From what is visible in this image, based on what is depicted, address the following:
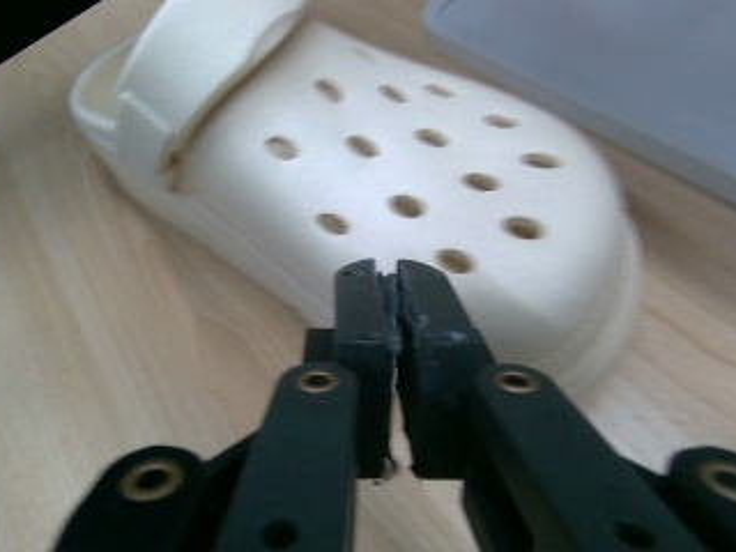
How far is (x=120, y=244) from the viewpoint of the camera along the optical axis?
0.804 feet

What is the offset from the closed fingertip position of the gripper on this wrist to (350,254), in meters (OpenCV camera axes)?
(-0.008, -0.012, 0.014)

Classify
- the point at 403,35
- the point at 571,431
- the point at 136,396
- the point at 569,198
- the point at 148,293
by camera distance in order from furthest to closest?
1. the point at 403,35
2. the point at 148,293
3. the point at 136,396
4. the point at 569,198
5. the point at 571,431

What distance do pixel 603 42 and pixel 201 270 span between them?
0.21 meters

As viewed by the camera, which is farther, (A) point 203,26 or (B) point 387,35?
(B) point 387,35

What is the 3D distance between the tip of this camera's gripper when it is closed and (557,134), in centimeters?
7.2

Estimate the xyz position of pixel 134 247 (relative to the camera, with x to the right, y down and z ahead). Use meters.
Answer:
(-0.116, -0.014, 0.243)

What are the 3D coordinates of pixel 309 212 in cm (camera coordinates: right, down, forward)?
(-1.6, -1.7, 13.6)

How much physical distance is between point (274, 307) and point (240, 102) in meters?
0.08

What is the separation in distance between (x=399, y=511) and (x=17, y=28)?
0.48 metres

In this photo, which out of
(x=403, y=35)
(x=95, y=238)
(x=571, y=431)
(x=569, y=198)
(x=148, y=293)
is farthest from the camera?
(x=403, y=35)

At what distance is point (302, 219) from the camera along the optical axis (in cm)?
13.7

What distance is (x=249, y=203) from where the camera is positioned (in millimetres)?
155

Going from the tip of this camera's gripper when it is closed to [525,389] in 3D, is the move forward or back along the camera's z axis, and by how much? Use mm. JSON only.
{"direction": "back", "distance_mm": 43}

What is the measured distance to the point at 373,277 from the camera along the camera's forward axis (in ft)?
0.31

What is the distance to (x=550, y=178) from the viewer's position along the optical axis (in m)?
0.12

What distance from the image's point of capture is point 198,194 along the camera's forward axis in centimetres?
17.3

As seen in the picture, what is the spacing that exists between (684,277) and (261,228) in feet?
0.48

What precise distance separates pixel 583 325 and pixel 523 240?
0.02 metres

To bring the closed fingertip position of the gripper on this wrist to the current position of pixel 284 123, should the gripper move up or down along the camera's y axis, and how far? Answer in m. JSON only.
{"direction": "up", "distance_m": 0.053}

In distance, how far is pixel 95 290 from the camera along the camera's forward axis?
9.18 inches

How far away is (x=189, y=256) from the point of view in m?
0.23

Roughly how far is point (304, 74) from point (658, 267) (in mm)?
142

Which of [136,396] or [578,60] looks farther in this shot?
[578,60]

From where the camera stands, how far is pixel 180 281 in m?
0.23

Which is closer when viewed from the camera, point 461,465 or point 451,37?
point 461,465

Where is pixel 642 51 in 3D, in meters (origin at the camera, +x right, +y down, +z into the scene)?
(0.122, -0.100, 0.227)
